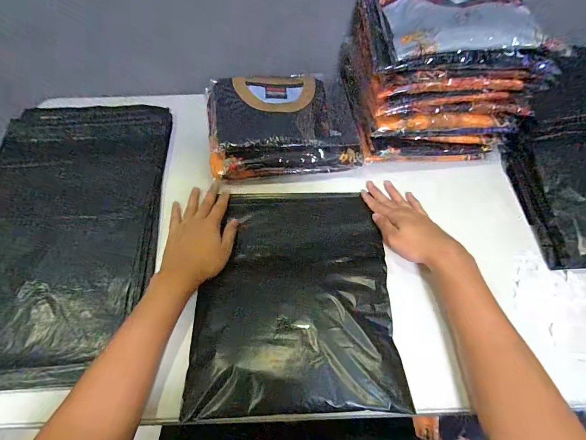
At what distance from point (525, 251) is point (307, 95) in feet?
1.45

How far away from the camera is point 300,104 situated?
0.56 m

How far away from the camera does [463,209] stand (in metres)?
0.56

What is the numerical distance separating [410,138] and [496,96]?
13.2cm

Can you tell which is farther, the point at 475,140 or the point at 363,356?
the point at 475,140

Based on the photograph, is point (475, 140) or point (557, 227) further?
point (475, 140)

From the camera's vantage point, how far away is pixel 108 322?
43.4 centimetres

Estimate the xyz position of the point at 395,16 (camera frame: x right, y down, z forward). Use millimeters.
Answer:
(143, -285, 443)

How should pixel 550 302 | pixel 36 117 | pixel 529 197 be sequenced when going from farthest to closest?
pixel 36 117 > pixel 529 197 > pixel 550 302

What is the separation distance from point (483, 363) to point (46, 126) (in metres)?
0.81

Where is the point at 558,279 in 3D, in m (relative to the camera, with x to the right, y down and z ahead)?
(0.389, 0.088, 0.461)

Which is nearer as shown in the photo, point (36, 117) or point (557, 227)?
point (557, 227)

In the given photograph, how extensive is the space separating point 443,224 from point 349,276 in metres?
0.23

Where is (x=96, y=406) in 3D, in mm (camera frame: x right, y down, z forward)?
(-205, 195, 329)

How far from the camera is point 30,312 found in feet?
1.45

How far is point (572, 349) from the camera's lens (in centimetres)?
40.8

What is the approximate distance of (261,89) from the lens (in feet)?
1.89

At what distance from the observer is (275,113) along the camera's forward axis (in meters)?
0.55

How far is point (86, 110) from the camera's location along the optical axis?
2.070ft

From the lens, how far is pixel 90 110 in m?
0.63

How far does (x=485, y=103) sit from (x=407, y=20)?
17.8cm

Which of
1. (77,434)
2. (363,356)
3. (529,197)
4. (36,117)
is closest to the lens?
(77,434)

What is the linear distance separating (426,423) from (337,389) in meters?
0.65
